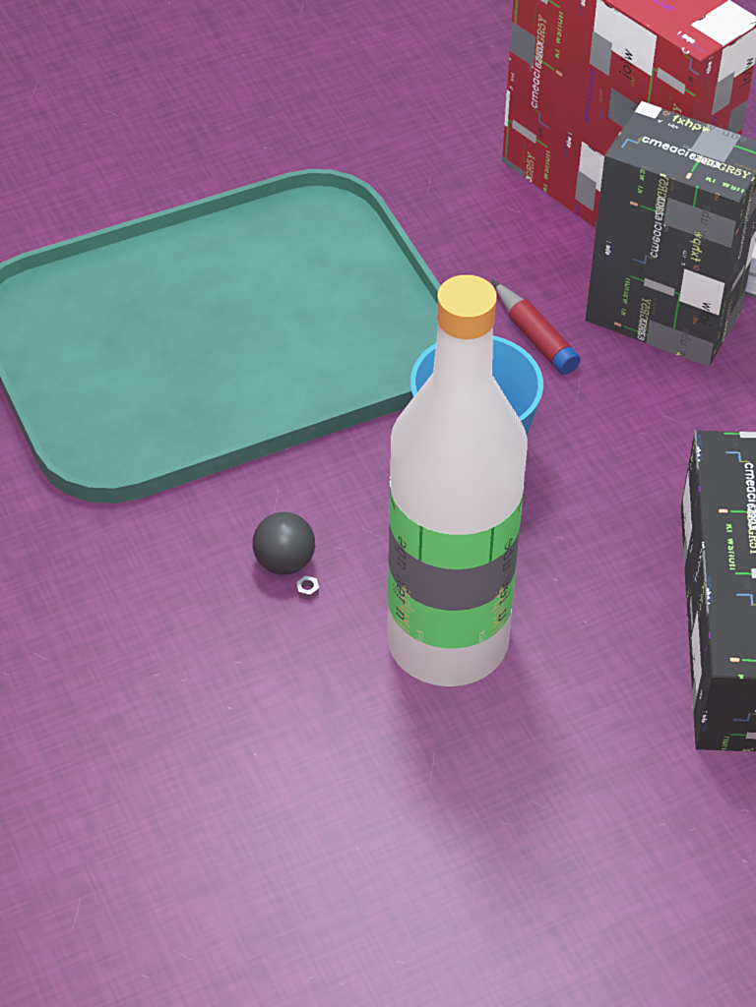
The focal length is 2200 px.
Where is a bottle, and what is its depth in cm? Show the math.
Location: (455, 503)
Opposite edges: (390, 479), (522, 482)
Apparent size = √((522 - 390)² + (482 - 479)²) = 132 px
Physical size ≈ 7.4 cm
Depth = focal length × physical size / apparent size = 2200 × 7.4 / 132 = 123.3 cm
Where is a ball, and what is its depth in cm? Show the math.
Location: (283, 543)
Opposite edges: (252, 543), (314, 543)
Apparent size = 314 - 252 = 62 px
Physical size ≈ 3.9 cm
Depth = focal length × physical size / apparent size = 2200 × 3.9 / 62 = 138.4 cm
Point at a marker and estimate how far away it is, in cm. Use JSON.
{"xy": [538, 330], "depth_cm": 150.9}
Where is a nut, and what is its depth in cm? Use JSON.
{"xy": [310, 583], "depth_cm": 138.7}
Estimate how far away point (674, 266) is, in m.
1.458
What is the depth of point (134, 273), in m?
1.559
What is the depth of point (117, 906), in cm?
124.6
